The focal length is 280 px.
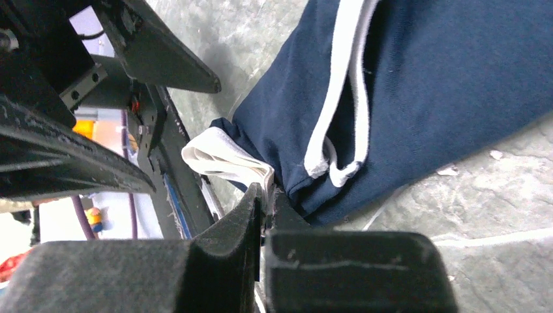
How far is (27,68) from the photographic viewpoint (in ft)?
0.487

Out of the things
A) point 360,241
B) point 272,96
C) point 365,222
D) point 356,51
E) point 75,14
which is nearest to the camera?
point 360,241

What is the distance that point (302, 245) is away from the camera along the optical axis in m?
0.034

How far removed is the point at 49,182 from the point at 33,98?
0.161ft

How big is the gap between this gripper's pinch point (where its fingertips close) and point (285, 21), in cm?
9.2

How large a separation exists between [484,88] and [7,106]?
173 mm

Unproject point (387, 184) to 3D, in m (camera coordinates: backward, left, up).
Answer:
(-0.105, -0.039, -0.011)

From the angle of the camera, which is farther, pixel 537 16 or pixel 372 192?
pixel 372 192

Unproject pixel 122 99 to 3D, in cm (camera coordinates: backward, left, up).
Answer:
(-33.1, 18.8, 6.6)

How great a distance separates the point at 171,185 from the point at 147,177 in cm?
15.9

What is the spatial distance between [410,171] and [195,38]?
21.2 cm

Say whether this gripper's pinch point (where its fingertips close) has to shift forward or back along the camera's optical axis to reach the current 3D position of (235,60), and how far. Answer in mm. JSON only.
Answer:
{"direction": "forward", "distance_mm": 43}

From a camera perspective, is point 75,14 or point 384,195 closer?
point 384,195

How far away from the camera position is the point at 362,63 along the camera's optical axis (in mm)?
101

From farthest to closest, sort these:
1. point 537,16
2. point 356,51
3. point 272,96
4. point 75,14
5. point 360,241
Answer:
point 75,14, point 272,96, point 356,51, point 537,16, point 360,241

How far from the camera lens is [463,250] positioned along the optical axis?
0.300 ft

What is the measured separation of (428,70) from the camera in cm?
9.4

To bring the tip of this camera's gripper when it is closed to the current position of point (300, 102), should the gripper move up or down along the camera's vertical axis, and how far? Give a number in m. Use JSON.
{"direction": "up", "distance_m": 0.043}

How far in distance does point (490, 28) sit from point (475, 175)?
44mm

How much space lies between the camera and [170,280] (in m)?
0.031

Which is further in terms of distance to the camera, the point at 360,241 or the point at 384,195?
the point at 384,195

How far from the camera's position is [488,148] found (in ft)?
0.281

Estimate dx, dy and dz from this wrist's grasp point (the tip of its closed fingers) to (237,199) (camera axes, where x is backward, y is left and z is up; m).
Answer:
(-0.048, 0.025, -0.012)

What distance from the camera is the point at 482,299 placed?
8.8 cm

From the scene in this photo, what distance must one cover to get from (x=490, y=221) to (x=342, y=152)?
5.4cm

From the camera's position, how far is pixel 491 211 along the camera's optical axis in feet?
0.280

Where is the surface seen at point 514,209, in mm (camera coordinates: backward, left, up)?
(-81, -68, -16)
